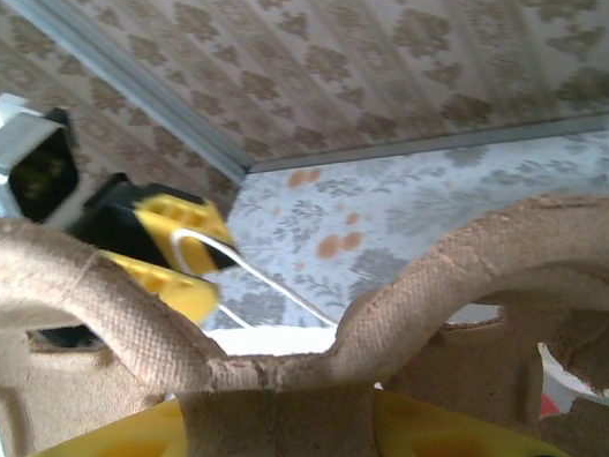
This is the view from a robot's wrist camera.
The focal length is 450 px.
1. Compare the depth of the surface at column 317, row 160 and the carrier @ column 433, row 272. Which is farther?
The surface at column 317, row 160
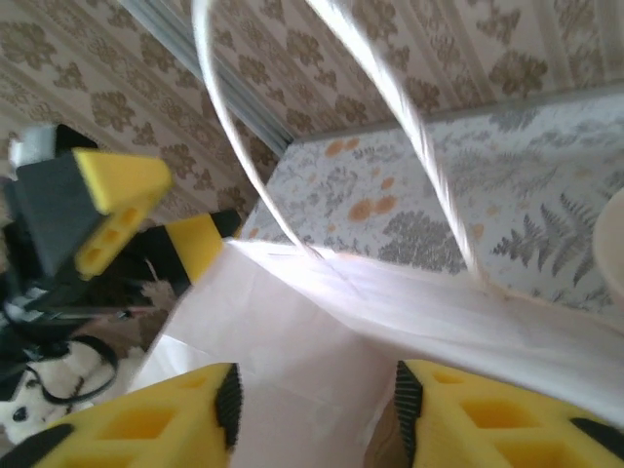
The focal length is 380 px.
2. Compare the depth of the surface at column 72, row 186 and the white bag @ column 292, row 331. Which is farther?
The white bag @ column 292, row 331
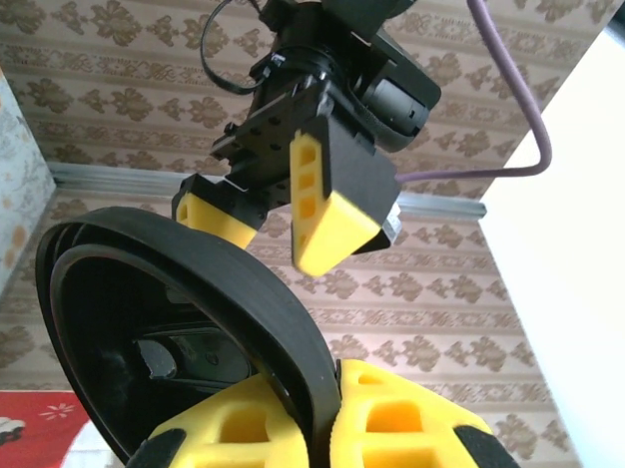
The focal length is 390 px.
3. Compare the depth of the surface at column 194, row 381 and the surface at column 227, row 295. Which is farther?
The surface at column 194, row 381
